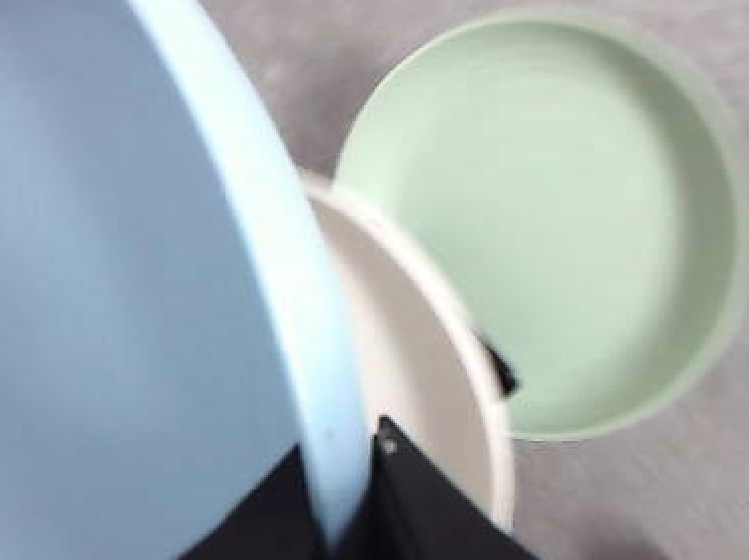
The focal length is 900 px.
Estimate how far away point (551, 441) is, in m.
0.48
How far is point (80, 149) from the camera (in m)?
0.17
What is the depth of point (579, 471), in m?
0.48
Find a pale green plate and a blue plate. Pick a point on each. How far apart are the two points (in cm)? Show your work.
Pale green plate: at (567, 165), depth ≈ 41.9 cm
Blue plate: at (64, 304), depth ≈ 18.1 cm
Gap in the image plane ≈ 16.6 cm
Depth gap = 41.9 - 18.1 = 23.8 cm
Distance = sqrt(gap in the image plane^2 + depth gap^2) = sqrt(16.6^2 + 23.8^2) = 29.0 cm
